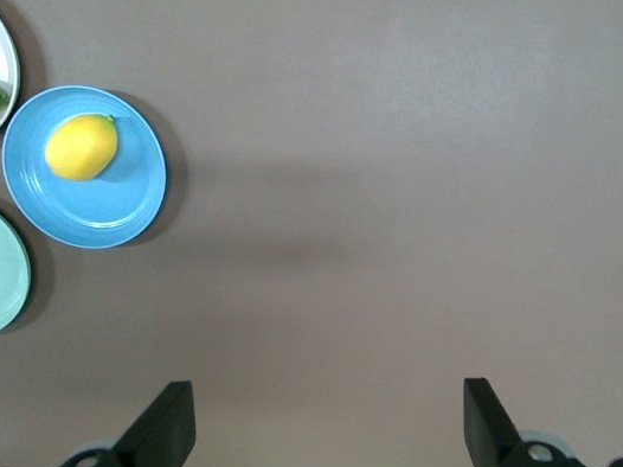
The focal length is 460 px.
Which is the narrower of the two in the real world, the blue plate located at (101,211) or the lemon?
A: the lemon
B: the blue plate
A
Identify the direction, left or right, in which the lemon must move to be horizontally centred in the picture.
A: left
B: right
B
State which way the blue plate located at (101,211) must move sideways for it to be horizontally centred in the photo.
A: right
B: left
A
